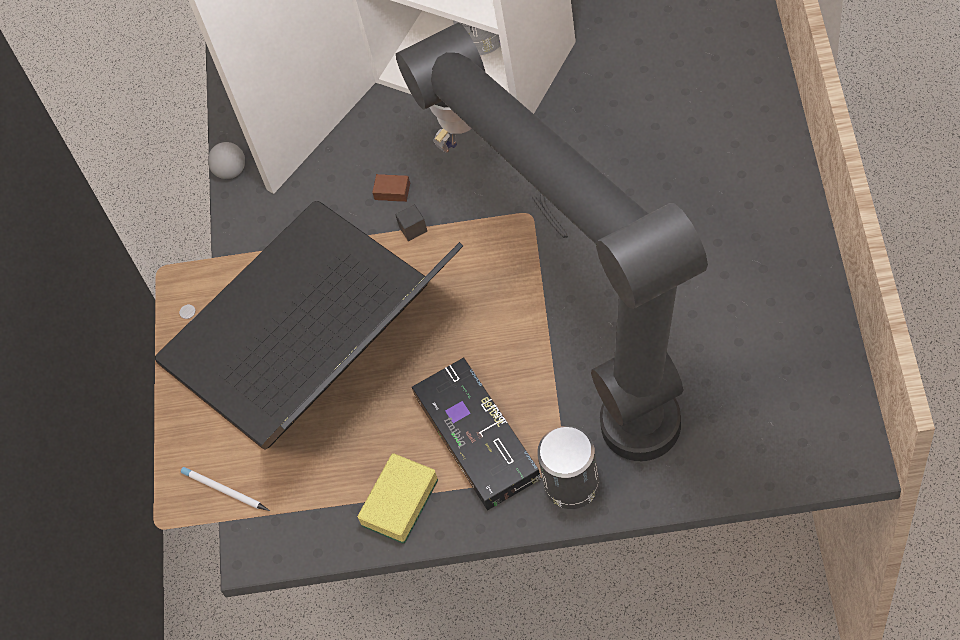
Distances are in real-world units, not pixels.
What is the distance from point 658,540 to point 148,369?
3.534ft

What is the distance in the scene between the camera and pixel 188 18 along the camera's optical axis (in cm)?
396.1

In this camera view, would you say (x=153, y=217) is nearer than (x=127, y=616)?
No

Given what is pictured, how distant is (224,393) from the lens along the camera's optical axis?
2377 mm

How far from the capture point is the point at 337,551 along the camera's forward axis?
2248 millimetres

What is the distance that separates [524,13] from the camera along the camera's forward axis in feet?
7.84

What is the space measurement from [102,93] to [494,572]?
1.52 meters

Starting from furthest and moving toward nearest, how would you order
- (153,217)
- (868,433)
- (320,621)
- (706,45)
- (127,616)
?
(153,217), (320,621), (127,616), (706,45), (868,433)

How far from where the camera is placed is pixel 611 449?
89.24 inches

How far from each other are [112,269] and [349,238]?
2.967 feet

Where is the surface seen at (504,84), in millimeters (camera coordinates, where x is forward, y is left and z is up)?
(2589, -38, 364)

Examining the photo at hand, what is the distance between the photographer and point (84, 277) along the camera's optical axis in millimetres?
3029

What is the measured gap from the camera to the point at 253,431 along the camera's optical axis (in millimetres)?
2340

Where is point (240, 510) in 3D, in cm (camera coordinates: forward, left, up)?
(229.5, 32.8, -26.1)

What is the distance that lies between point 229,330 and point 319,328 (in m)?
0.13

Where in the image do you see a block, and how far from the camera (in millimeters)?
(411, 222), 2453 millimeters

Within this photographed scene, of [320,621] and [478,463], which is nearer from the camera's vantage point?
[478,463]

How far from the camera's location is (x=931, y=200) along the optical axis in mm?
3460
